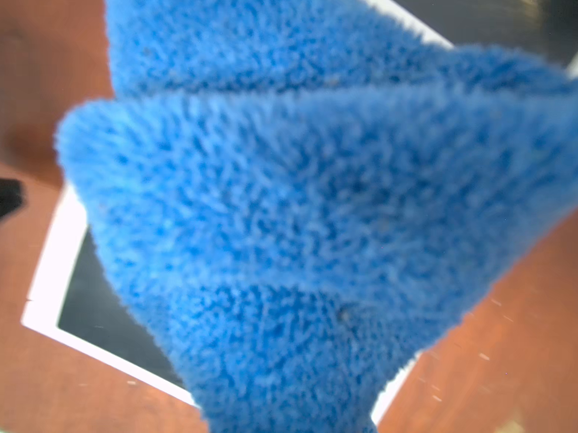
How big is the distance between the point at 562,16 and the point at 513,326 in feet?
0.576

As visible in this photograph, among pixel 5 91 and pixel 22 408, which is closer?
pixel 5 91

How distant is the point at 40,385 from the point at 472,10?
14.43 inches

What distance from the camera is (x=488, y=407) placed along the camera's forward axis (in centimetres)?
17.5

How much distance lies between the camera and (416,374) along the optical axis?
17.3cm

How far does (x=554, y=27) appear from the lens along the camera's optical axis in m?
0.137

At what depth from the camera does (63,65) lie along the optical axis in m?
0.153

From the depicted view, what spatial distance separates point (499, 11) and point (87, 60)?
9.59 inches

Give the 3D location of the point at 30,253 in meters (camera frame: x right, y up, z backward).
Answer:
(-0.174, -0.023, -0.169)

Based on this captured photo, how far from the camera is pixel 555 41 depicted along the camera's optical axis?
138 mm

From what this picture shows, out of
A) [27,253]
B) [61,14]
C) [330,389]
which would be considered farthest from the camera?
[27,253]

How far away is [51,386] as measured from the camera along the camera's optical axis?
185 mm

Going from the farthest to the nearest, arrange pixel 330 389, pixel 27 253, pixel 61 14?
pixel 27 253, pixel 61 14, pixel 330 389

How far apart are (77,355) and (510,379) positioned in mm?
304

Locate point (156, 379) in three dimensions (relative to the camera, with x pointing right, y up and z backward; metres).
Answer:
(-0.094, -0.108, -0.179)

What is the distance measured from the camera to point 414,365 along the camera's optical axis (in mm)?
172

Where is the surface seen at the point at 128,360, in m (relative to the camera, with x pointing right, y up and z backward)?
(-0.113, -0.094, -0.177)

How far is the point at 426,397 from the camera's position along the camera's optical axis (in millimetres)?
176

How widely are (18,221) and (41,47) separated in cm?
10.5

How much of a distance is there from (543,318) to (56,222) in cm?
32.7

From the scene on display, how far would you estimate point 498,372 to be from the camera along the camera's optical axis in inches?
6.72

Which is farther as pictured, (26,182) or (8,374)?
(8,374)
